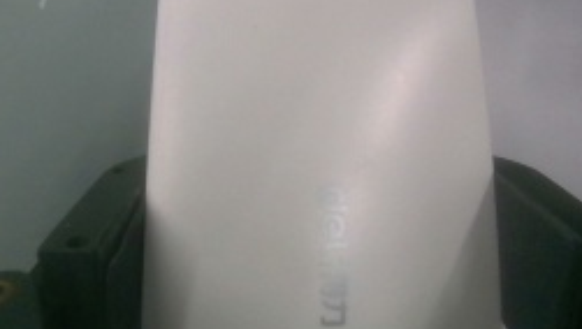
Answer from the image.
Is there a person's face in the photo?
No, there's no face in view.
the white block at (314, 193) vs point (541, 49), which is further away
Point (541, 49) is deeper.
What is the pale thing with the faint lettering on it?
It's a smooth, whitish object with straight sides, though I can't tell exactly what it is.
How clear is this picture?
Blurry, dim and grainy.
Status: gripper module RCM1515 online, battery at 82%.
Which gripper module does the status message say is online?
RCM1515
